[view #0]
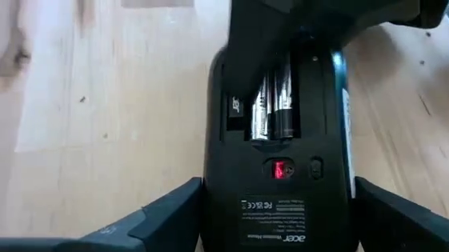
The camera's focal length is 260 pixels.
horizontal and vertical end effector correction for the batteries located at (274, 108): left 0.2 centimeters; up 3.4 centimeters
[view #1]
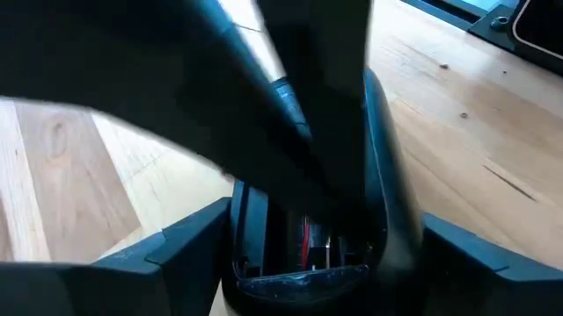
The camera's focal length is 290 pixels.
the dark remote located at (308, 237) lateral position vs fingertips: left 0.3 centimeters
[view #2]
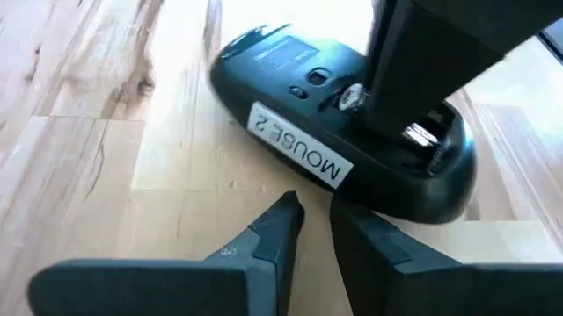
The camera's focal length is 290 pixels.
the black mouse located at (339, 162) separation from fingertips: 2.5 centimeters
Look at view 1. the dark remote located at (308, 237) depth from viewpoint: 8.2 centimeters
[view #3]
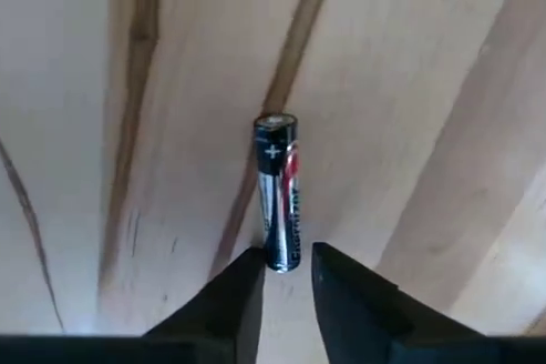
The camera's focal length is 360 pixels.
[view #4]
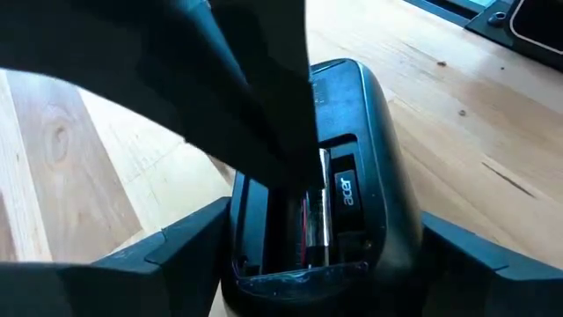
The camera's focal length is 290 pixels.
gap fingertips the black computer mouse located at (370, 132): 3.8 centimeters
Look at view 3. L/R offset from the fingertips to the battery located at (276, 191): left 0.6 centimeters
